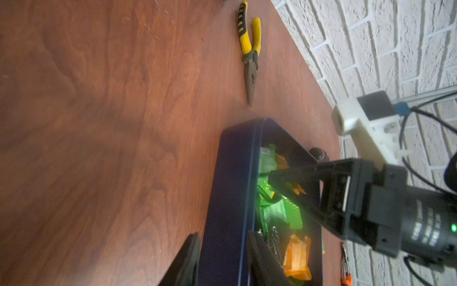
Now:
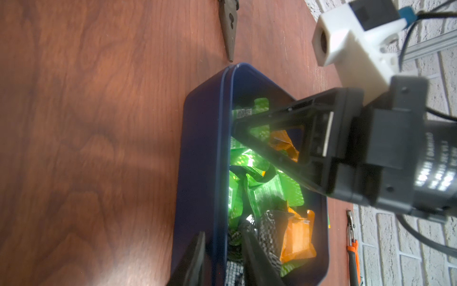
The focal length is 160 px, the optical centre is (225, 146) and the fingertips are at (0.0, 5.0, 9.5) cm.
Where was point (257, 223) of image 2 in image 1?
[265, 237]
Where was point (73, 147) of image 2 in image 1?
[155, 159]
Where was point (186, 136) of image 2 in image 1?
[221, 158]
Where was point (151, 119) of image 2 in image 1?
[198, 144]
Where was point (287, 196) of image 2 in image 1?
[289, 219]
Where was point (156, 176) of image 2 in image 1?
[198, 185]
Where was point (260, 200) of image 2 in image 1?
[268, 218]
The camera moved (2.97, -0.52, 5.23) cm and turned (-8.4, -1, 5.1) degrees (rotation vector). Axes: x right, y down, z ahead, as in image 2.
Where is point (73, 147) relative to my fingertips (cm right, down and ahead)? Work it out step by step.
Match in image 1: (155, 159)
Lens distortion: small
With the camera's turn undone = (155, 159) rotated by (8.4, 1, -5.1) degrees = (159, 142)
Disparity in x = 159 - 73 = 86 px
Pixels from centre = 159 - 225 = -66 px
Depth = (focal length · move right - pixels from centre · move ahead) / disparity = (160 · 2.97 - (-66) · 5.23) / 86 = (475.2 - (-345.18)) / 86 = 820.38 / 86 = 9.5 cm
Right of the camera = (x - centre x) · depth / focal length = (73 - 225) · 9.5 / 160 = -9.0 cm
Down from the camera = (y - centre y) · depth / focal length = (147 - 146) · 9.5 / 160 = 0.1 cm
From the fingertips = (right, down, depth) - fingertips = (-9.0, 0.1, 9.5) - (0.0, 5.0, 9.5) = (-9.0, -4.9, 0.0) cm
Between the fingers? no
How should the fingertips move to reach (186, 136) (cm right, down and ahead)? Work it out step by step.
Match in image 1: (221, 158)
Lens distortion: small
With the camera's turn undone = (221, 158) rotated by (8.4, 1, -5.1) degrees = (224, 135)
Disparity in x = 224 - 186 = 38 px
Pixels from centre = 224 - 225 = -1 px
Depth = (focal length · move right - pixels from centre · move ahead) / disparity = (160 · 2.97 - (-1) · 5.23) / 38 = (475.2 - (-5.23)) / 38 = 480.43 / 38 = 12.6 cm
Right of the camera = (x - centre x) · depth / focal length = (186 - 225) · 12.6 / 160 = -3.1 cm
Down from the camera = (y - centre y) · depth / focal length = (136 - 146) · 12.6 / 160 = -0.8 cm
From the fingertips = (right, down, depth) - fingertips = (-3.1, -0.8, 12.6) - (0.0, 5.0, 9.5) = (-3.1, -5.8, 3.1) cm
Between the fingers? no
